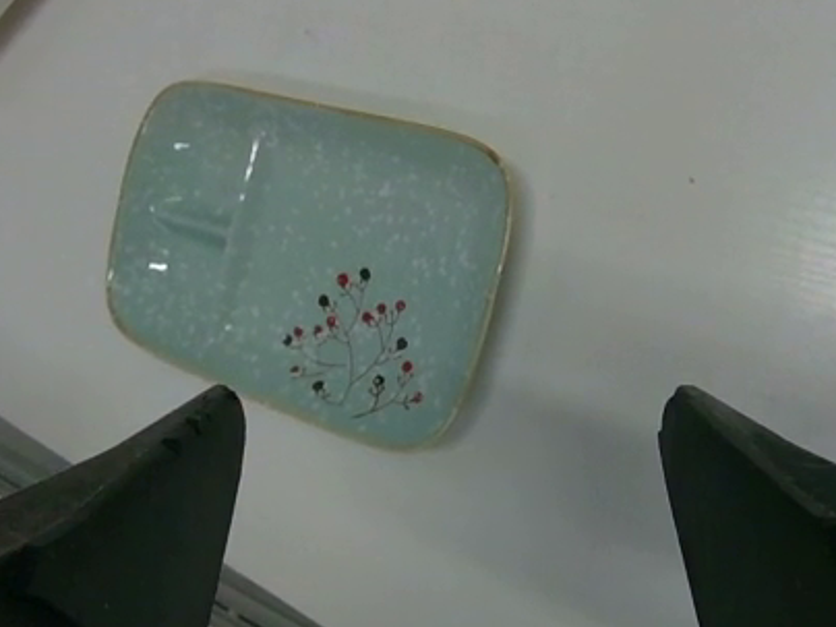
<question>Determine whether the pale teal divided plate at pixel (311, 253) is wider than 20 cm. Write 1 for yes and 0 for no.</question>
<answer>0</answer>
